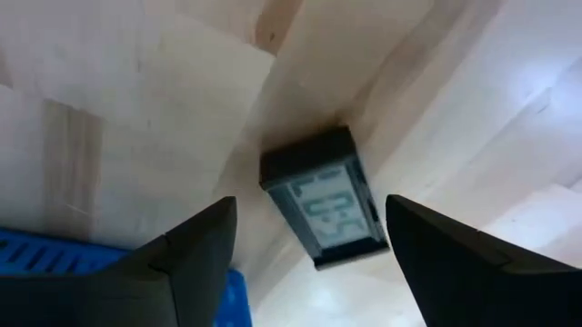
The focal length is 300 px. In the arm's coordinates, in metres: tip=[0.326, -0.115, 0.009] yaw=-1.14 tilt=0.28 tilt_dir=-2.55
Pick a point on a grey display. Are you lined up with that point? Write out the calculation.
Grey display: at (324, 209)
Going straight down, the gripper lands at: (316, 201)
Error right in the picture ≈ 0.003 m
Error up in the picture ≈ -0.005 m
Picture right, in the arm's axes = (cos(yaw), sin(yaw)) = (cos(-1.14), sin(-1.14)) = (0.418, -0.909)
Picture up, in the arm's axes = (-sin(yaw), cos(yaw)) = (0.909, 0.418)
Move = error right · picture right + error up · picture up = 0.003 · (0.418, -0.909) + (-0.005) · (0.909, 0.418) = (-0.003, -0.005) m
New position = tip + move = (0.326, -0.115) + (-0.003, -0.005) = (0.323, -0.120) m
Distance to move = √((-0.003)² + (-0.005)²) = 0.006 m
Lined up (within 0.02 m)? 0.006 < 0.02, so yes
